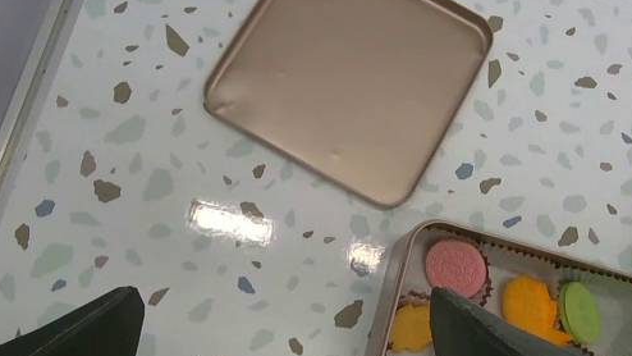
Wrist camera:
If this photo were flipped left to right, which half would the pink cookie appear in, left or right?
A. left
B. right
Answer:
A
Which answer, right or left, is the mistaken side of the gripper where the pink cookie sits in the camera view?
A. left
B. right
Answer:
A
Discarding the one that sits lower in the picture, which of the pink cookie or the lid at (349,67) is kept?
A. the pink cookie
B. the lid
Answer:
B
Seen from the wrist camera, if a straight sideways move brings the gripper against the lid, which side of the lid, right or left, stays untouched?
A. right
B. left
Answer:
A
